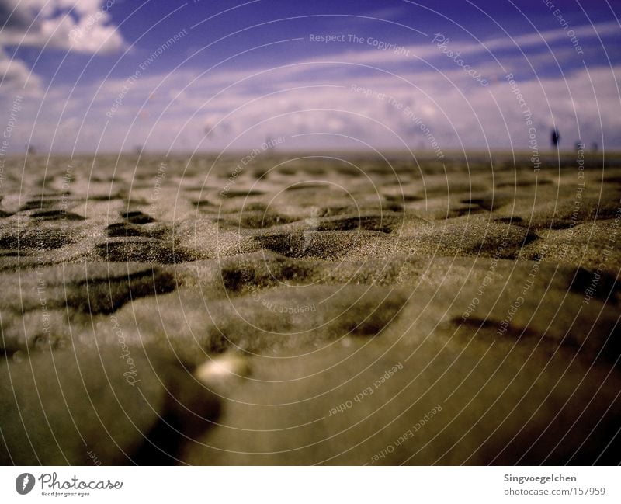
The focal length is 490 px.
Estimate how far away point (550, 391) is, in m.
0.195
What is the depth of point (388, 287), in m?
0.242
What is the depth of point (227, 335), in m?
0.214
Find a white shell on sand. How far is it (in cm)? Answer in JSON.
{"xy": [222, 368], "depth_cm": 20.2}
